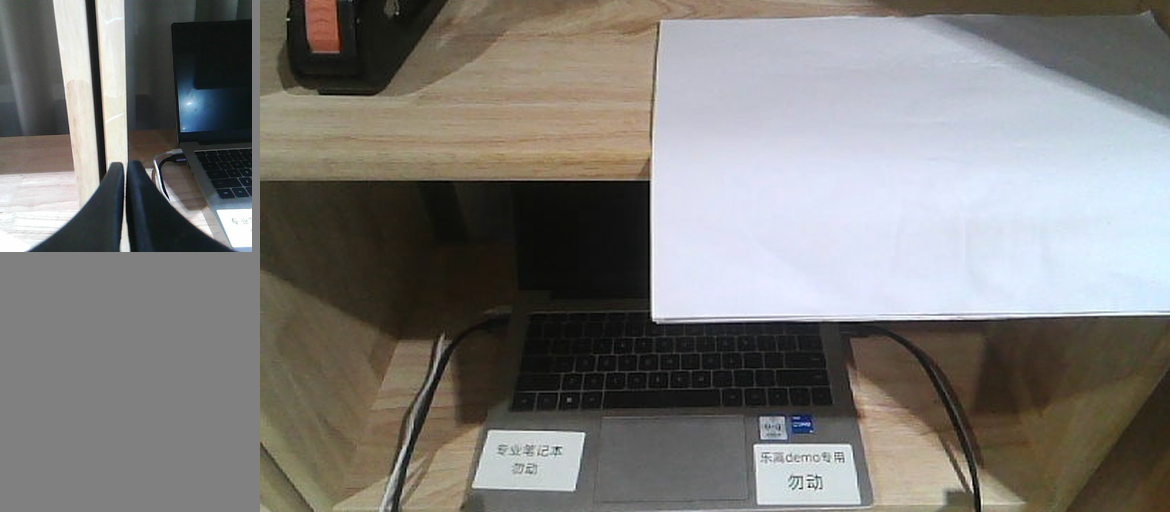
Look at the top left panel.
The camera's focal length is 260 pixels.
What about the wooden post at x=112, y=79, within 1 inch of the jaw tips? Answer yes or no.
no
